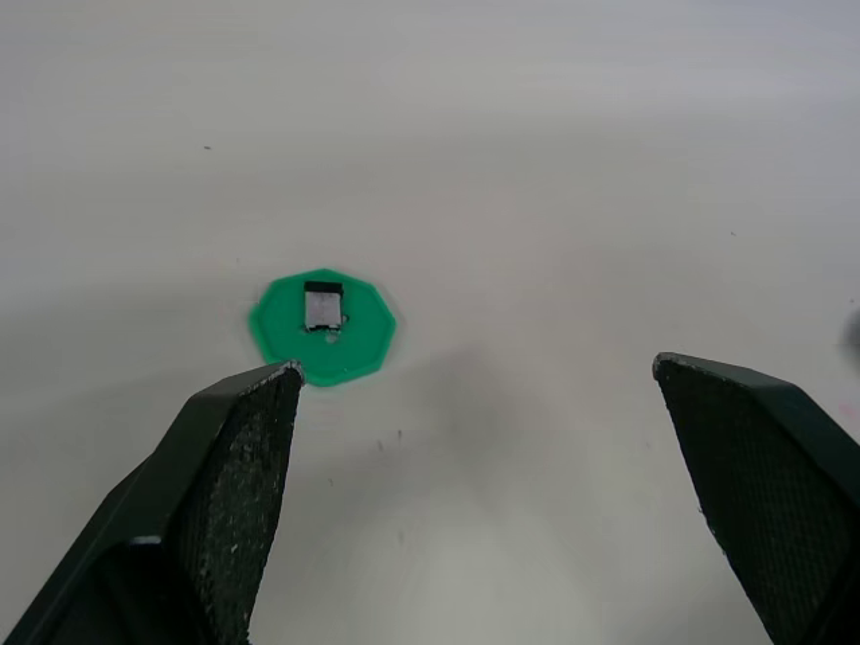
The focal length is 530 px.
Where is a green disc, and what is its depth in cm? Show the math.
Location: (323, 327)
Edge pixels: (264, 295), (385, 356)
Size in pixels = sqrt((385 - 264)^2 + (356 - 295)^2) = 136 px
True size ≈ 4.7 cm
Depth = focal length * true size / size in pixels = 530 * 4.7 / 136 = 18.3 cm
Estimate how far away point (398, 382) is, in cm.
17.8
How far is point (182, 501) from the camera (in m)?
0.058
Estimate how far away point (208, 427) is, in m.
0.067
